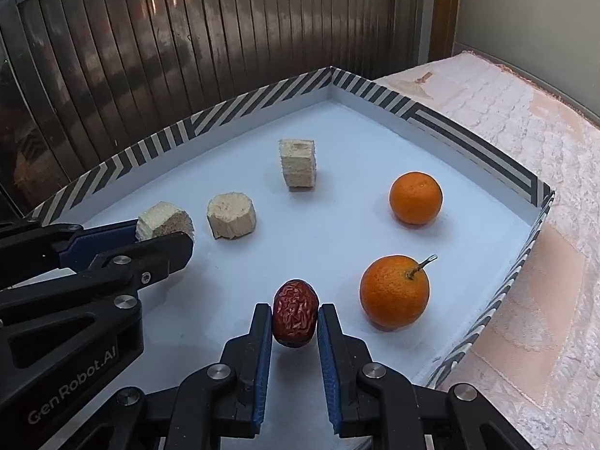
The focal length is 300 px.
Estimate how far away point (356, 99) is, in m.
0.246
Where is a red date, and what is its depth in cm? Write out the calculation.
Location: (295, 301)
Edges: (291, 347), (298, 280)
Apparent size = √((298 - 291)² + (347 - 280)²) = 67 px
True size ≈ 2.8 cm
Depth = focal length × true size / apparent size = 300 × 2.8 / 67 = 12.5 cm
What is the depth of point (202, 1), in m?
0.254
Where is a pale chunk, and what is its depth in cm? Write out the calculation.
Location: (231, 212)
Edges: (208, 221), (254, 209)
Apparent size = √((254 - 208)² + (221 - 209)²) = 48 px
True size ≈ 2.6 cm
Depth = focal length × true size / apparent size = 300 × 2.6 / 48 = 16.2 cm
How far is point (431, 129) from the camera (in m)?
0.202
